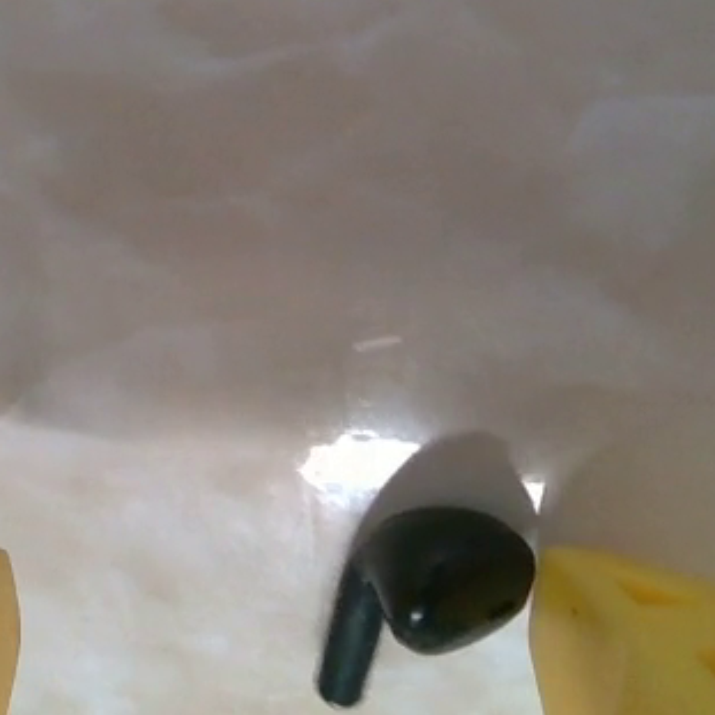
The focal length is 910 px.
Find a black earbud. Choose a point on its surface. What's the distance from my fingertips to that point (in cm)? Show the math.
Where the fingertips would meet: at (275, 592), depth ≈ 9.3 cm
Black earbud: at (444, 573), depth ≈ 9.1 cm
Ahead = object depth − fingertip depth = 9.1 − 9.3 = -0.2 cm
Right of the fingertips ≈ 1.7 cm
Down from the fingertips ≈ -0.3 cm
Total distance = √(ahead² + right² + down²) = √((-0.2)² + 1.7² + (-0.3)²) = 1.7 cm
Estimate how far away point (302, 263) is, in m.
0.094
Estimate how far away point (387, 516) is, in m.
0.100
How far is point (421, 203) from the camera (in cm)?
8.8
